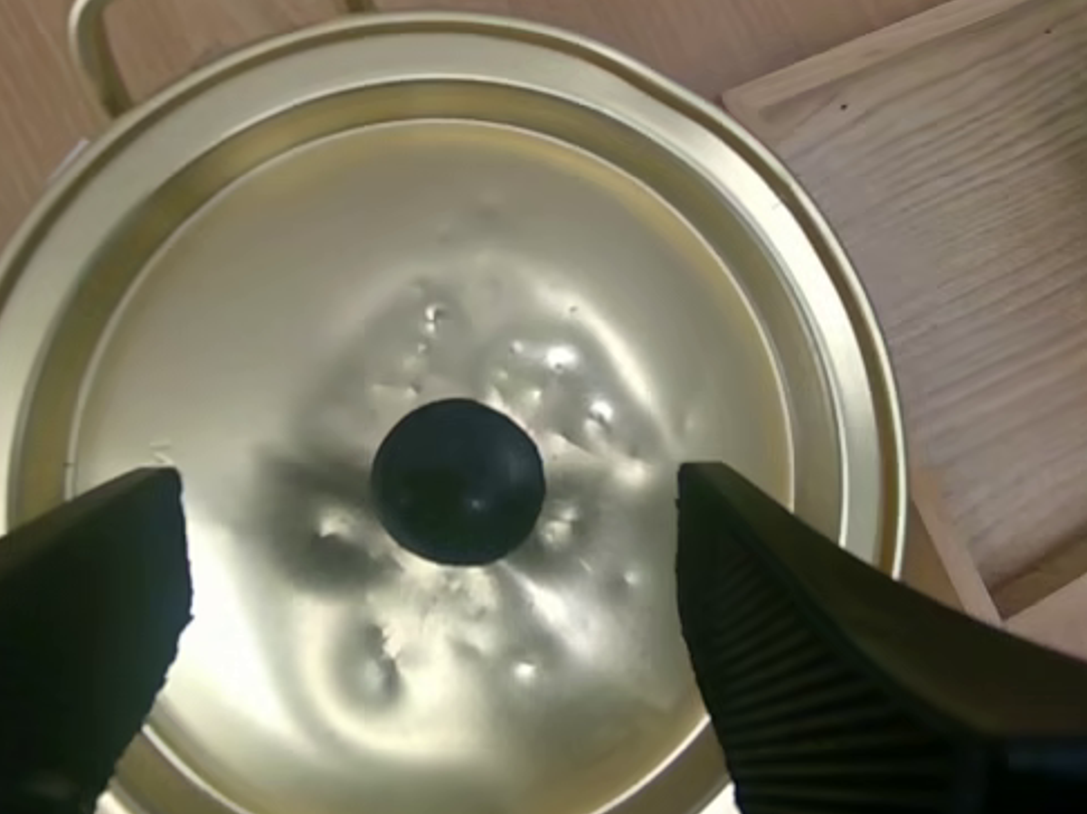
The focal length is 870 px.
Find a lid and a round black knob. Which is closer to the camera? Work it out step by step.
Lid: pixel (466, 262), depth: about 16.3 cm
Round black knob: pixel (457, 477), depth: about 13.8 cm
Compare the depths: 13.8 < 16.3
Answer: round black knob
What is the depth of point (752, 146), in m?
0.171
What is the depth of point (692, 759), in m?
0.158
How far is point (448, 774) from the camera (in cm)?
14.9
